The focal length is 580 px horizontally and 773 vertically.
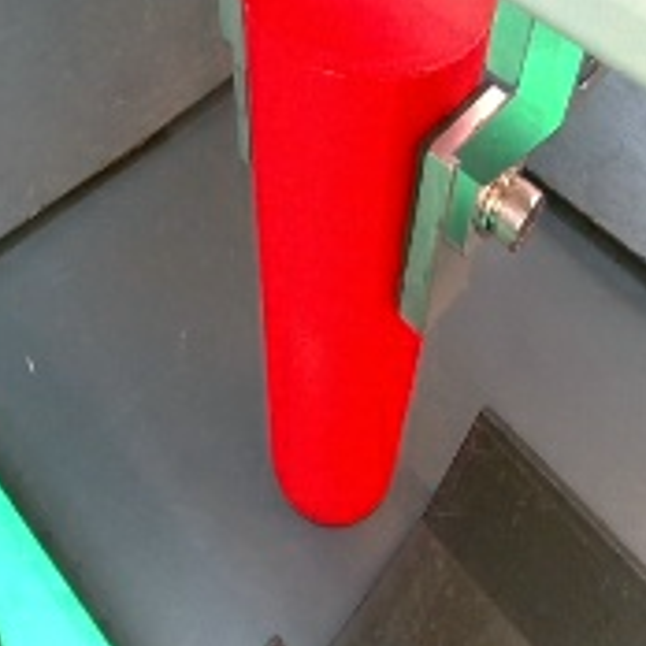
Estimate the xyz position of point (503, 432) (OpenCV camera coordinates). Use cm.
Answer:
(6.2, 2.8, 20.2)

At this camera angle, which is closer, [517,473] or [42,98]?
[517,473]

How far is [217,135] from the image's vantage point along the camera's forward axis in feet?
1.056

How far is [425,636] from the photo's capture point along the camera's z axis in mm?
199

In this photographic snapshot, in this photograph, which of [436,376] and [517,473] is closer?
[517,473]

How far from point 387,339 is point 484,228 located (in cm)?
4.7

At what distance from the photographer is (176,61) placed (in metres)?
0.316

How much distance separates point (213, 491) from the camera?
8.94 inches

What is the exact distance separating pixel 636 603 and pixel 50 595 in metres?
0.175

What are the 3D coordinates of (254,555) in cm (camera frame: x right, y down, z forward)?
(-2.6, 6.5, 21.7)

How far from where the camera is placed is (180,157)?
313 mm

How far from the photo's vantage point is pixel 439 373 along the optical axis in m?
0.256

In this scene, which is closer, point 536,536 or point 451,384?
point 536,536

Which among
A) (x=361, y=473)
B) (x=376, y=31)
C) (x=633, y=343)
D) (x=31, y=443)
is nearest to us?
(x=376, y=31)

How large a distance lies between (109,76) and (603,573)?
276 mm

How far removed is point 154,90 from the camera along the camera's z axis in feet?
1.016

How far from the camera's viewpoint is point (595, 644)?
0.616 feet

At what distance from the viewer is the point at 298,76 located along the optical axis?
0.372 feet

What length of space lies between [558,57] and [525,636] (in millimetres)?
155

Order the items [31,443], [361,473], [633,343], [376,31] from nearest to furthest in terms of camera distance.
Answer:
[376,31] < [361,473] < [31,443] < [633,343]

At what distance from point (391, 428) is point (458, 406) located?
6.6 centimetres

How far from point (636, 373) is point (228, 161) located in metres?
0.214

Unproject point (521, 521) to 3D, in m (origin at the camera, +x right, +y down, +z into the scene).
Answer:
(0.068, 0.051, 0.200)
